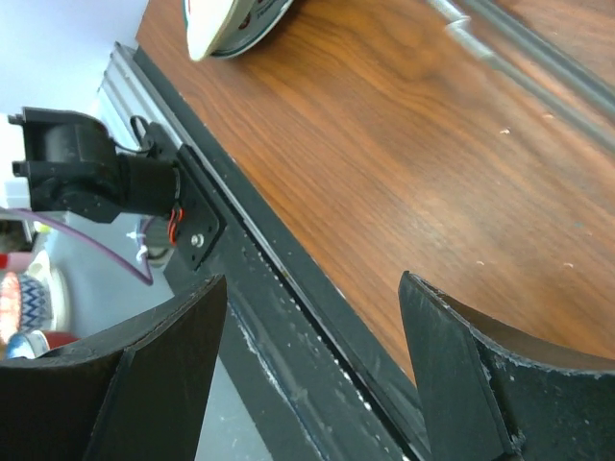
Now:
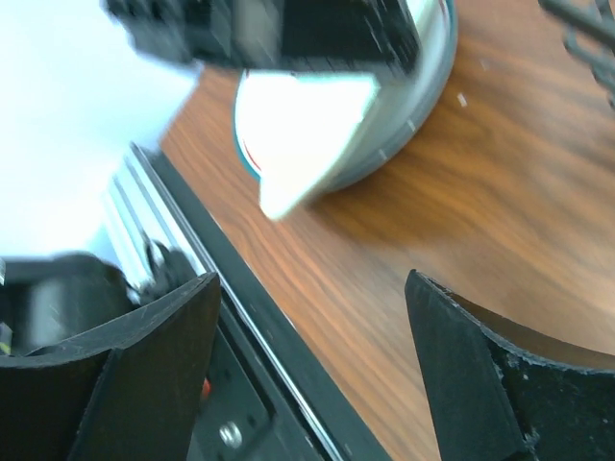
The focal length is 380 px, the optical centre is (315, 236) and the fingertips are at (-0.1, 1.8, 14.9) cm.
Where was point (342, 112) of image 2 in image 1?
out of view
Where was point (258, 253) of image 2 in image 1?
[211, 114]
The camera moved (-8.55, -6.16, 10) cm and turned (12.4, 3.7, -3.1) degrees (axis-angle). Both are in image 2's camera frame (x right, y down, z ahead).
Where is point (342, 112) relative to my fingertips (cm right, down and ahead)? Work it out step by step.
In image 1: out of view, so can't triangulate
Estimated depth ≈ 18.1 cm
Right of the camera = (x - centre x) × depth / focal length = (342 - 315) × 18.1 / 380 = 1.3 cm
Down from the camera = (y - centre y) × depth / focal length = (112 - 236) × 18.1 / 380 = -5.9 cm
Offset = (right, down, depth) - fingertips = (1.3, -5.9, 18.1) - (-0.1, 1.8, 14.9) = (1.4, -7.7, 3.2) cm
Between the fingers? no
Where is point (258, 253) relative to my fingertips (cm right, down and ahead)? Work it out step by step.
In image 1: (211, 114)
Lens distortion: small
With the camera's turn undone = (211, 114) rotated by (-12.4, -3.7, 3.1) degrees = (194, 193)
Shift in x = 194 - 258 = -64 px
Pixels from centre = 194 - 315 = -121 px
Depth = (focal length × move right - pixels from centre × move ahead) / shift = (380 × (-8.55) - (-121) × 10) / (-64) = (-3249 - (-1210)) / (-64) = -2039 / (-64) = 31.9 cm
Right of the camera = (x - centre x) × depth / focal length = (258 - 315) × 31.9 / 380 = -4.8 cm
Down from the camera = (y - centre y) × depth / focal length = (253 - 236) × 31.9 / 380 = 1.4 cm
Offset = (right, down, depth) - fingertips = (-4.8, 1.4, 31.9) - (-0.1, 1.8, 14.9) = (-4.7, -0.4, 17.0) cm
Between the fingers? no
